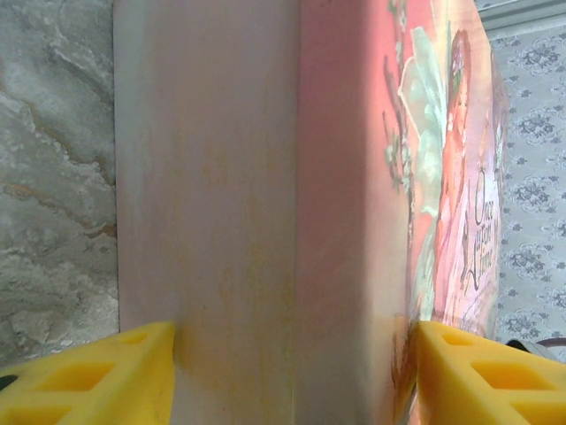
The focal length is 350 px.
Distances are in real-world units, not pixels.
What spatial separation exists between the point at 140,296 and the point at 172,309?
16 millimetres

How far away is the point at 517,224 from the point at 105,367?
0.695 m

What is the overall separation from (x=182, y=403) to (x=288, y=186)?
0.065m

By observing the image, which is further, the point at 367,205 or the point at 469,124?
the point at 469,124

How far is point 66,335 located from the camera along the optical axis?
0.099 meters

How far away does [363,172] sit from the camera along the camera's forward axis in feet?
0.203

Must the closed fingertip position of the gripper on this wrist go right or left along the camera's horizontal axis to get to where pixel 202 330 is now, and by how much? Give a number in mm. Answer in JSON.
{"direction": "left", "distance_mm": 22}

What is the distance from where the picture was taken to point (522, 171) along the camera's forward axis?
60.0 centimetres

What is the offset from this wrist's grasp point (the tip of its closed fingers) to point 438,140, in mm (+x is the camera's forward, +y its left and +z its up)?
(4, -41, 55)

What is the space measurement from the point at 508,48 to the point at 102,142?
0.727 meters

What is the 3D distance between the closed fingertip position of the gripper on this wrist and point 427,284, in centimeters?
4.0

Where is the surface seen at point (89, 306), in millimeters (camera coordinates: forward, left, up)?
(104, 60, -28)

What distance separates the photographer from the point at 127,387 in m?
0.067

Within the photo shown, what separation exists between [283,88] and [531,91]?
695 mm

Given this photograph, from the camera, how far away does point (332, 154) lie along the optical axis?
6.4 centimetres

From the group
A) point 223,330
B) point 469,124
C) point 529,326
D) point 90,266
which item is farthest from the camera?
point 529,326

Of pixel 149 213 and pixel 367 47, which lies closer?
pixel 367 47

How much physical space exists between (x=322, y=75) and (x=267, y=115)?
14 mm

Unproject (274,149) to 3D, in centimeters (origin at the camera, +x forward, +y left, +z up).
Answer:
(7.1, 0.3, 1.3)

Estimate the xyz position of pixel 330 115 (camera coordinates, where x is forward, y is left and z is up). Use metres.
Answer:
(0.064, -0.008, 0.018)

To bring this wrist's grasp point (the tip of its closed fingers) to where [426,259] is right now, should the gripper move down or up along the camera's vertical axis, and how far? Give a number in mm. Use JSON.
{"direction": "up", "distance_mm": 23}

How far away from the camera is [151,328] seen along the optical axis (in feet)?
0.282

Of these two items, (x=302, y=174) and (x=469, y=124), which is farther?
(x=469, y=124)

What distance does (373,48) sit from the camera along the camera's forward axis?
0.202 feet

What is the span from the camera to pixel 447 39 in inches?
3.98

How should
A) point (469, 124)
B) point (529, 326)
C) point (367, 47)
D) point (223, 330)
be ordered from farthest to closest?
point (529, 326), point (469, 124), point (223, 330), point (367, 47)

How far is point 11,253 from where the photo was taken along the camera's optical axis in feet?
0.286
